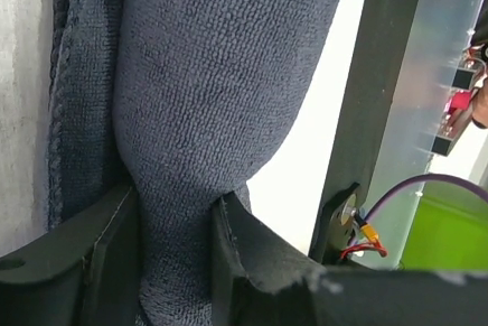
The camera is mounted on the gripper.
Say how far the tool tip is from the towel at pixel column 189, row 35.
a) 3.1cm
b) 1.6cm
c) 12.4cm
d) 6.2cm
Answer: d
